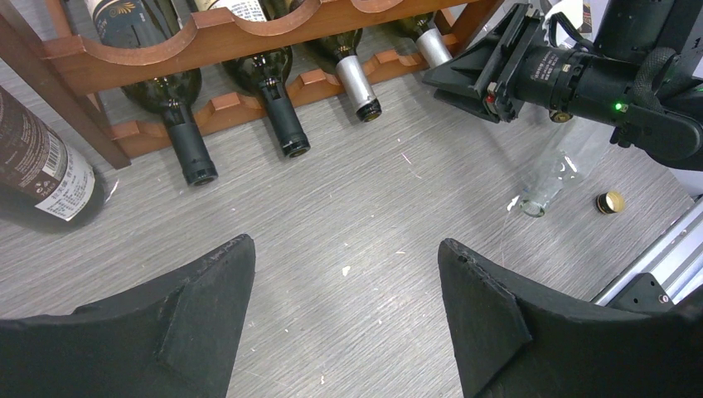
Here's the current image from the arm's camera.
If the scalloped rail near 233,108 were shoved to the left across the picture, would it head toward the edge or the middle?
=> The edge
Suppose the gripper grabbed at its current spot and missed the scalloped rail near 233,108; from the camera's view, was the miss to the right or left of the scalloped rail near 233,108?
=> Right
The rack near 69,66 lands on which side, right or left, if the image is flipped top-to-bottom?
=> Left
